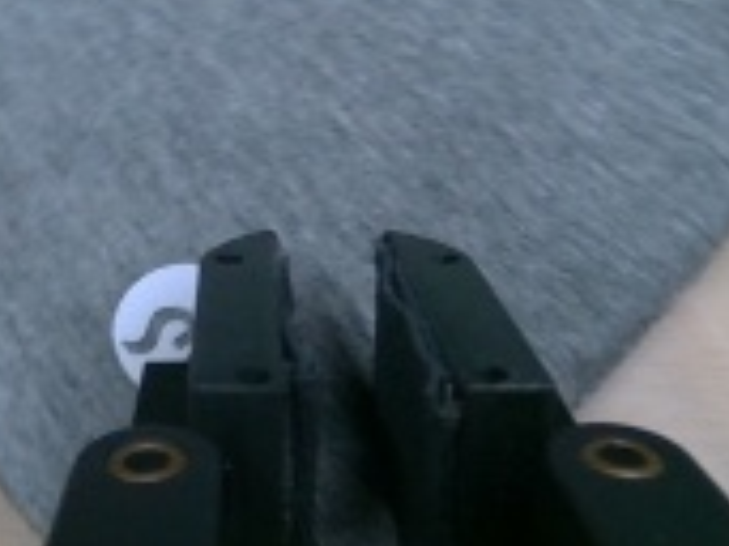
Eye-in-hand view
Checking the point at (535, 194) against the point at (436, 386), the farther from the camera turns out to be the point at (535, 194).
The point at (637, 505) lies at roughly 6.3 centimeters from the camera.
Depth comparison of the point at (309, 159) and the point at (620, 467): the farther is the point at (309, 159).
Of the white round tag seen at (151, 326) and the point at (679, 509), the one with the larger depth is the white round tag seen at (151, 326).
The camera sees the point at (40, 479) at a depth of 9.1 centimeters.
